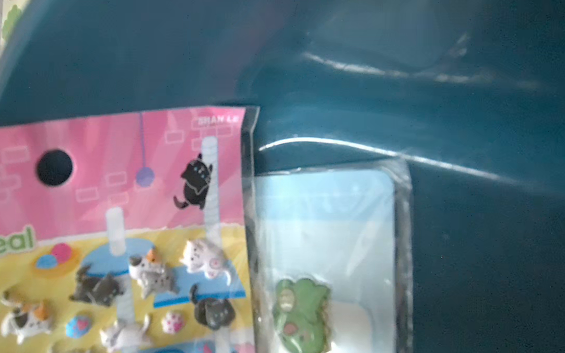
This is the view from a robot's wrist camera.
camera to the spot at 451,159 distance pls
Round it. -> It's 0.09 metres away.
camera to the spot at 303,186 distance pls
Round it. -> It's 0.09 metres away.
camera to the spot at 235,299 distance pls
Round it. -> It's 0.09 metres away.
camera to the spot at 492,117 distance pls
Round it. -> It's 0.08 metres away.
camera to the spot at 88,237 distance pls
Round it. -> It's 0.07 metres away.
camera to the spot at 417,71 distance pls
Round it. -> It's 0.09 metres away.
